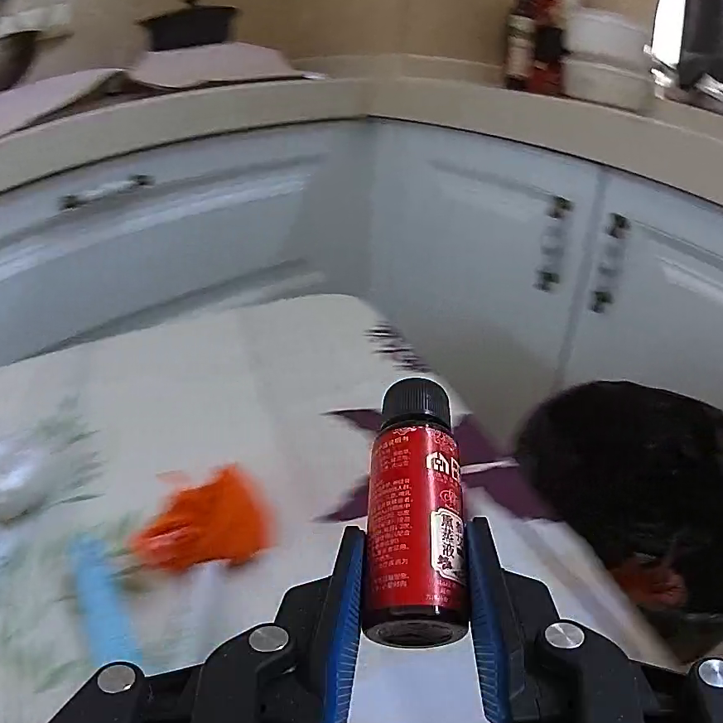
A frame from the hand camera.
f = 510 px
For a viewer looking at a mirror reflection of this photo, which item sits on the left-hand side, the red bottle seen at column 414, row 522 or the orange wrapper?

the red bottle

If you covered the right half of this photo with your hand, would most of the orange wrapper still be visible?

yes

